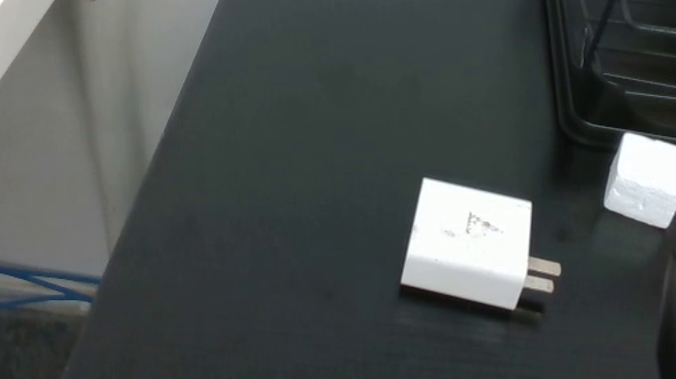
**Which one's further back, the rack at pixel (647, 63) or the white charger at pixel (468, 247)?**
the rack

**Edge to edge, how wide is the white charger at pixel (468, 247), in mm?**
50mm

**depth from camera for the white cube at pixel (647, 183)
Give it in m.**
0.410m

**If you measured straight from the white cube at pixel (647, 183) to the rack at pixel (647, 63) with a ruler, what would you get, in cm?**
13.3cm

